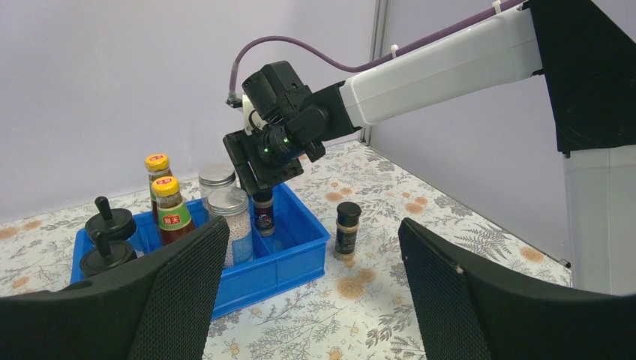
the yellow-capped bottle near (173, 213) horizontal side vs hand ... Left.
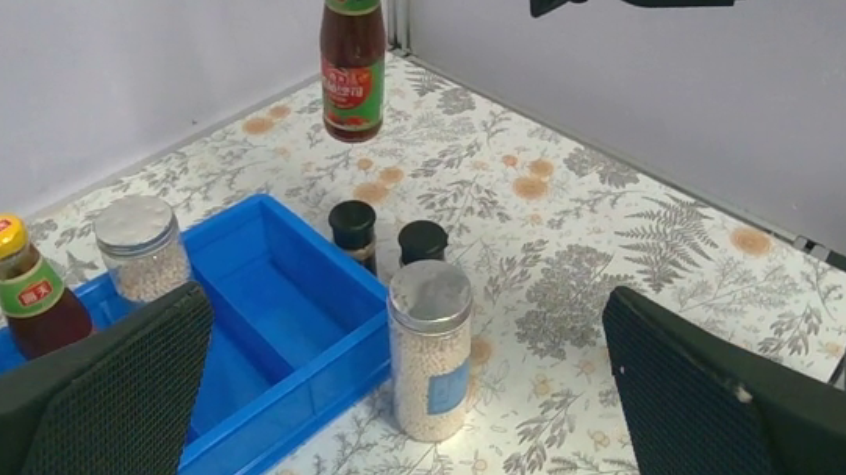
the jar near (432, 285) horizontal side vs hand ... Right.
